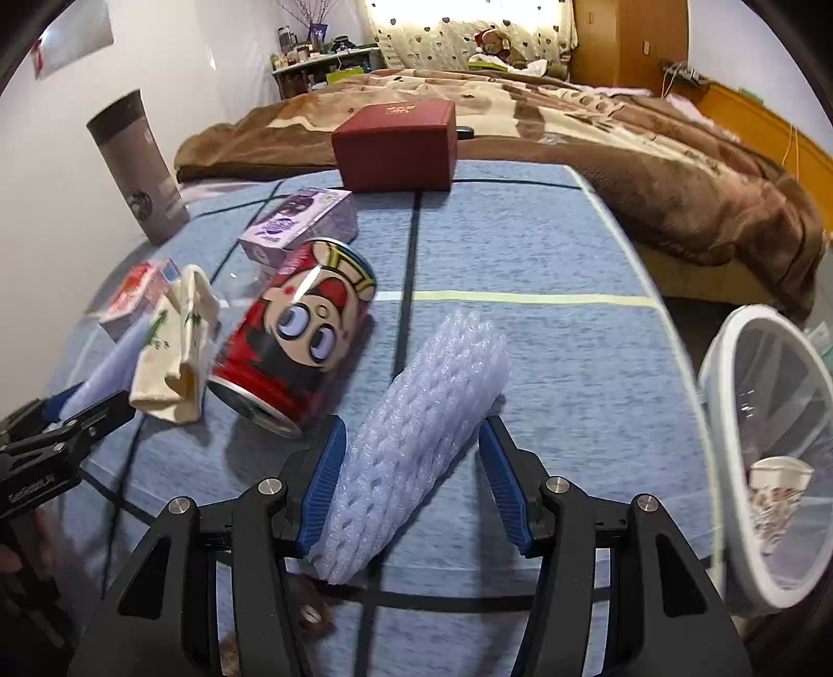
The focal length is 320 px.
Question: Tell which is farther away: the blue table cloth or the foam sleeve.
Answer: The blue table cloth is further.

Question: the foam sleeve how wide
Answer: It's about 35 mm across.

